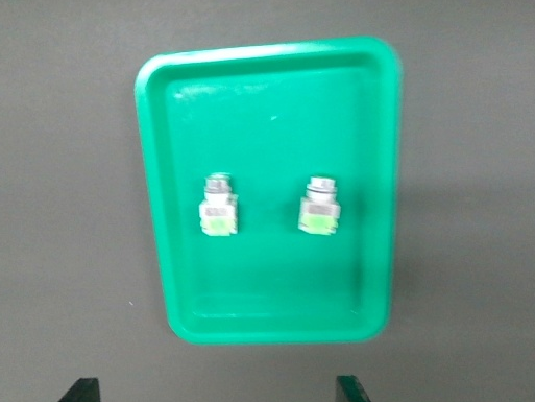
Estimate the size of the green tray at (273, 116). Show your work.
Physical size: about 33.2 cm
Opposite edges: (267, 45), (273, 343)
Size in the image = sqrt((273 - 267)^2 + (343 - 45)^2) = 298 px
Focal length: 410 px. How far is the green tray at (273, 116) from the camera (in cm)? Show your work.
Depth = focal length * physical size / size in the image = 410 * 33.2 / 298 = 45.7 cm
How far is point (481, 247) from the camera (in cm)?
46.6
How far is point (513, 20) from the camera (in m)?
0.389
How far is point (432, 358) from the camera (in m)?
0.520
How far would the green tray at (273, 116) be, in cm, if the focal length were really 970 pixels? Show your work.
Depth = focal length * physical size / size in the image = 970 * 33.2 / 298 = 108.1 cm
